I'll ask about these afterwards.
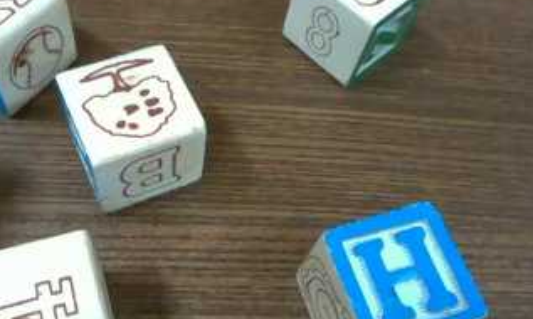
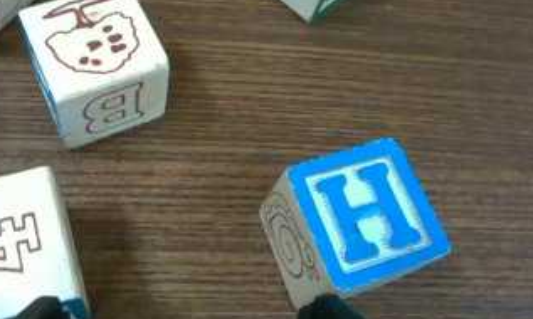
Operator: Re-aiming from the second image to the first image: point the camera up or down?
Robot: up
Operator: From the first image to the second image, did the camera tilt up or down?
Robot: down
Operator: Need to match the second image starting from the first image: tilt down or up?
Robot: down
